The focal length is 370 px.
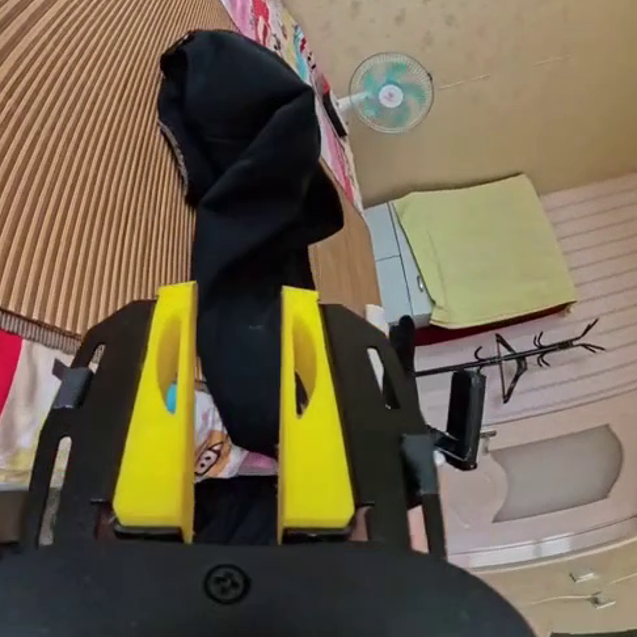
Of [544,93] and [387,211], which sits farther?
[387,211]

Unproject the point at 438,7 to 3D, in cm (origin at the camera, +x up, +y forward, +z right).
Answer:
(133.8, 126.7, 61.0)

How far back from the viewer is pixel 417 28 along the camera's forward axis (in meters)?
1.37

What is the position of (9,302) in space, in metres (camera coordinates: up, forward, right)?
(0.007, 0.167, -0.179)

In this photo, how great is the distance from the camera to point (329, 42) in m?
1.41

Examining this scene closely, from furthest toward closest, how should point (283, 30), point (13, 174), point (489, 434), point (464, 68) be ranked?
point (489, 434)
point (464, 68)
point (283, 30)
point (13, 174)

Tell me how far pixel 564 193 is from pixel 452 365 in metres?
1.63

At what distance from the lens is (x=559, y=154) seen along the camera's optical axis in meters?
2.18

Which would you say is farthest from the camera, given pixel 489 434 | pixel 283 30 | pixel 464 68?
pixel 489 434

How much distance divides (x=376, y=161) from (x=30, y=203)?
2256 millimetres

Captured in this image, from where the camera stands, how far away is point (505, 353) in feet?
7.69

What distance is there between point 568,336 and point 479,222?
97.0 centimetres

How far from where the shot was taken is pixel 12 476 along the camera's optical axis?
6.19 inches

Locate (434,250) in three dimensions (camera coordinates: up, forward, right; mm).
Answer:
(423, 2360, 762)

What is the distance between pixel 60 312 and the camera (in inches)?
7.97

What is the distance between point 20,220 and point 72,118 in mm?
112

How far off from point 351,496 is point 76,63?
37.8 centimetres

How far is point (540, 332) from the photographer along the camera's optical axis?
2.31 m

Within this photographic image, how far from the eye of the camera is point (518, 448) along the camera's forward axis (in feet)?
7.21

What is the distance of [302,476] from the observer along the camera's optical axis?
0.07 meters

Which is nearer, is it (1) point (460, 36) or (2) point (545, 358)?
(1) point (460, 36)

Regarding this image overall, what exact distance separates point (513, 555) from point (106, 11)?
3.00 meters
